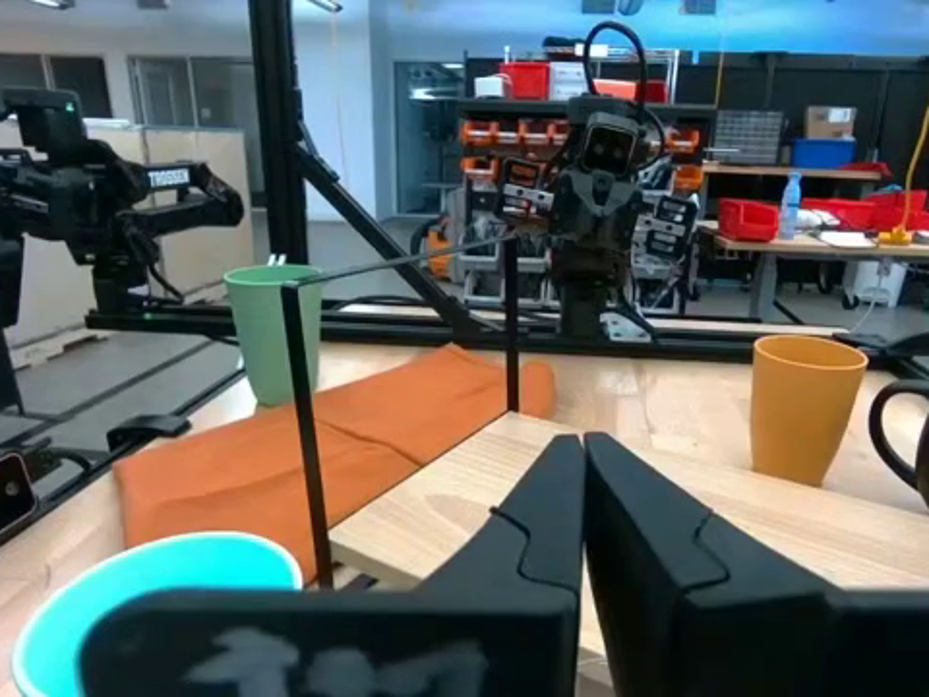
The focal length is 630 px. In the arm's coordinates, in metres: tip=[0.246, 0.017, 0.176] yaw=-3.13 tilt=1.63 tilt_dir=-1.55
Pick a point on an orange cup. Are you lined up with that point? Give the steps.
Orange cup: pixel (808, 405)
Going straight down, the gripper lands: below the picture
Offset right in the picture ≈ 0.197 m
Offset up in the picture ≈ 0.315 m
Picture right, in the arm's axes = (cos(yaw), sin(yaw)) = (cos(-3.13), sin(-3.13)) = (-1.000, -0.012)
Picture up, in the arm's axes = (-sin(yaw), cos(yaw)) = (0.012, -1.000)
Move = offset right · picture right + offset up · picture up = 0.197 · (-1.000, -0.012) + 0.315 · (0.012, -1.000) = (-0.193, -0.317) m
New position = tip + move = (0.246, 0.017) + (-0.193, -0.317) = (0.053, -0.300) m
Distance to move = √((-0.193)² + (-0.317)²) = 0.371 m
Lined up (within 0.02 m)? 0.371 ≥ 0.02, so no
